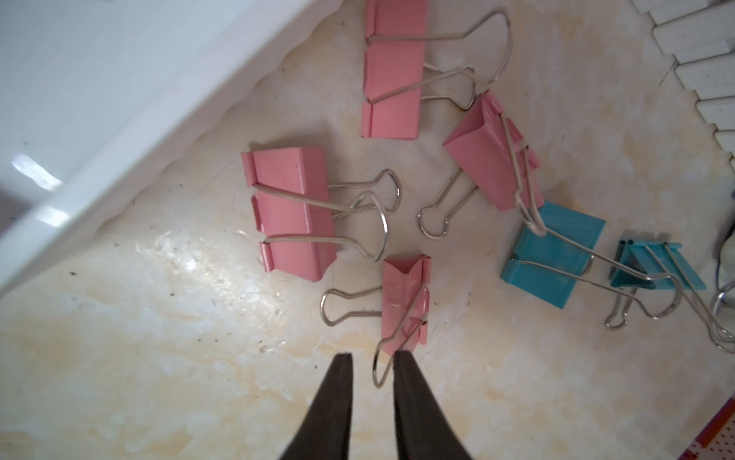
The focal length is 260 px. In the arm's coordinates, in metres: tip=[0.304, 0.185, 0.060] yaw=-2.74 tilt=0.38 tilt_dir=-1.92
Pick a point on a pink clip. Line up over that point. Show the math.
Pink clip: pixel (403, 302)
Where the gripper would land: (347, 306)
Error right in the picture ≈ 0.024 m
Error up in the picture ≈ 0.010 m
Picture right, in the arm's axes = (cos(yaw), sin(yaw)) = (cos(-2.74), sin(-2.74)) = (-0.920, -0.391)
Picture up, in the arm's axes = (-sin(yaw), cos(yaw)) = (0.391, -0.920)
Move = error right × picture right + error up × picture up = 0.024 × (-0.920, -0.391) + 0.010 × (0.391, -0.920) = (-0.018, -0.019) m
Goal = tip + move = (0.304, 0.185) + (-0.018, -0.019) = (0.286, 0.166) m
Distance to move = √((-0.018)² + (-0.019)²) = 0.026 m
Lined up before moving (within 0.02 m)? 0.026 ≥ 0.02, so no
